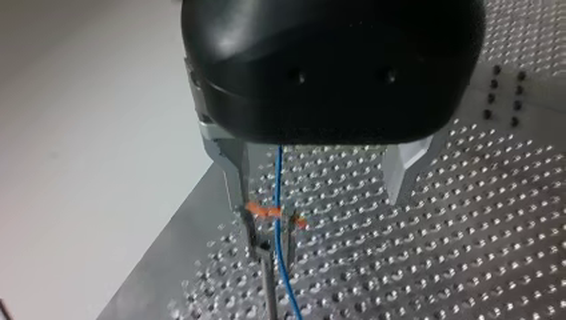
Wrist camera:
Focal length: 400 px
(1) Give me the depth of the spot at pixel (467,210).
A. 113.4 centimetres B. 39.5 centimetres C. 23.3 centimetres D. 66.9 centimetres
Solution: B
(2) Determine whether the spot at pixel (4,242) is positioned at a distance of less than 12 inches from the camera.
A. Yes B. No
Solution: B
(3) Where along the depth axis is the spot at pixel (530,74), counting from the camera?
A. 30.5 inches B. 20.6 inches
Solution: B
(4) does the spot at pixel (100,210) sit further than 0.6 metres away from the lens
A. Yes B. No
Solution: B
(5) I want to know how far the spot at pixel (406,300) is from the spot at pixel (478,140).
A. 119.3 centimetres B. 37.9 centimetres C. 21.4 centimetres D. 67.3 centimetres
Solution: C
